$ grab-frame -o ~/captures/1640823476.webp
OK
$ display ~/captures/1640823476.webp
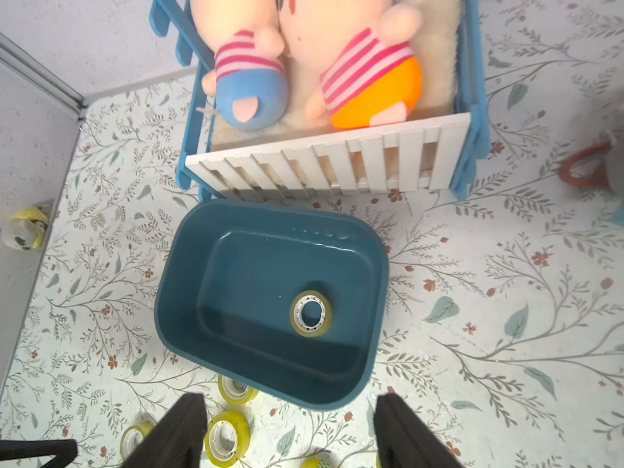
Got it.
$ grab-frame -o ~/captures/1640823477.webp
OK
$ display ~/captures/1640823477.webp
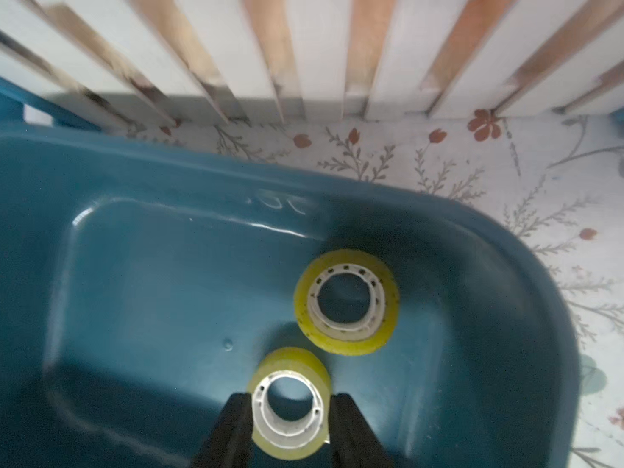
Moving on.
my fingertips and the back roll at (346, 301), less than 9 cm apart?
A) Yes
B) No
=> A
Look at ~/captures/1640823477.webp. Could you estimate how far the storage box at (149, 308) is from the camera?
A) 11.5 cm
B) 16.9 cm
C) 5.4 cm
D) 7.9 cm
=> B
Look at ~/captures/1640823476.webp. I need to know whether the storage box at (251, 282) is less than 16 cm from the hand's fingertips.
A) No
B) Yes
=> A
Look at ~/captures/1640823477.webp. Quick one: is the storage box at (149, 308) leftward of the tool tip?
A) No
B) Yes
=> B
